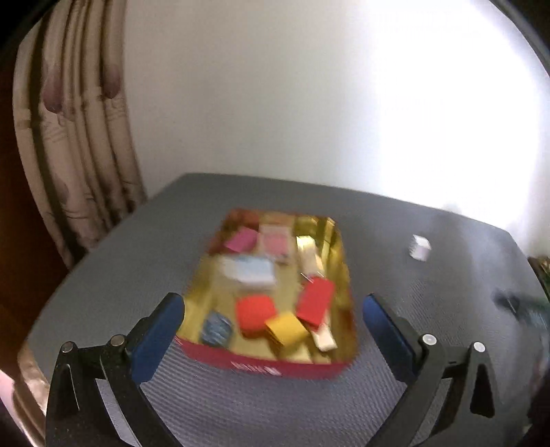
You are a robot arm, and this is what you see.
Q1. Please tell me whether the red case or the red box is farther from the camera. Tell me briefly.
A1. I think the red case.

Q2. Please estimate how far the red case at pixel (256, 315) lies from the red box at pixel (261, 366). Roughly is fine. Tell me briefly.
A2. Estimated: 66 mm.

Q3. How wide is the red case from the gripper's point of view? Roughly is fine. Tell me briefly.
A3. 49 mm

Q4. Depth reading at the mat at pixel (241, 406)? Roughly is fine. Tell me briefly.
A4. Looks like 169 mm.

